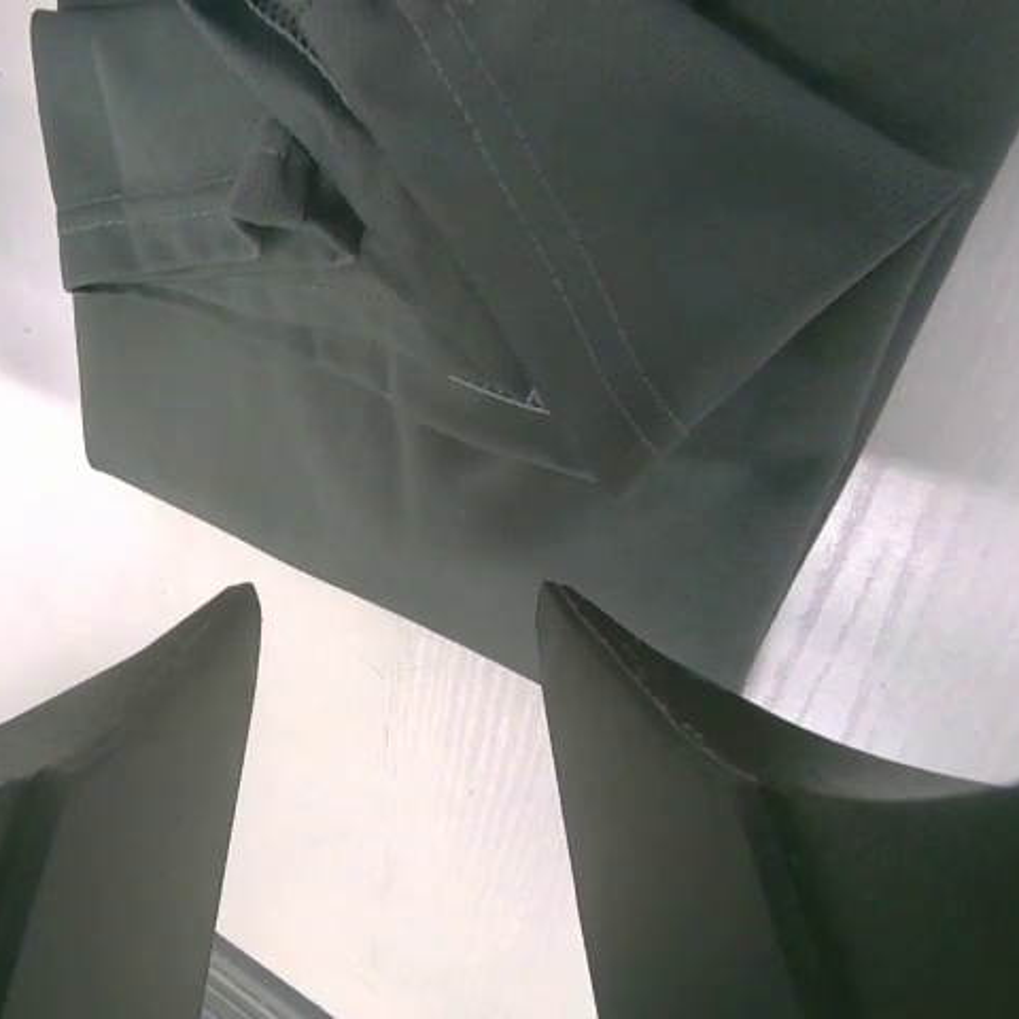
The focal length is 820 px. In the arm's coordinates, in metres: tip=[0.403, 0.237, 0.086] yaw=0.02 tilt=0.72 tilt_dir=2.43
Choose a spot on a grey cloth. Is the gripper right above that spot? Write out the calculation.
Grey cloth: at (497, 359)
Spot straight below the gripper: (546, 475)
Error right in the image ~ -0.009 m
Error up in the image ~ 0.029 m
Image right, in the arm's axes = (cos(yaw), sin(yaw)) = (cos(0.02), sin(0.02)) = (1.000, 0.020)
Image up, in the arm's axes = (-sin(yaw), cos(yaw)) = (-0.020, 1.000)
Move = error right * image right + error up * image up = -0.009 * (1.000, 0.020) + 0.029 * (-0.020, 1.000) = (-0.010, 0.029) m
Target = tip + move = (0.403, 0.237) + (-0.010, 0.029) = (0.393, 0.266) m
Distance to move = sqrt((-0.010)**2 + 0.029**2) = 0.031 m
Lined up (within 0.02 m)? 0.031 >= 0.02, so no
